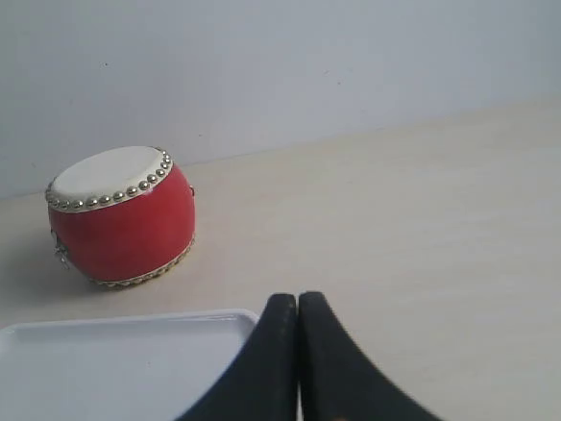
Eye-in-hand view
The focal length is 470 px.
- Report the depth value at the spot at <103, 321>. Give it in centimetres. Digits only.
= 42.2
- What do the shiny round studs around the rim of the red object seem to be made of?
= They seem to be made of metal.
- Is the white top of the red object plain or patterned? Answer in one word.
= Plain
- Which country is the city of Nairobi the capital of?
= Kenya
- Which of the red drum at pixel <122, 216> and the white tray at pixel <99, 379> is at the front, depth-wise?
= white tray
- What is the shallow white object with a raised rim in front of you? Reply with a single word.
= Tray
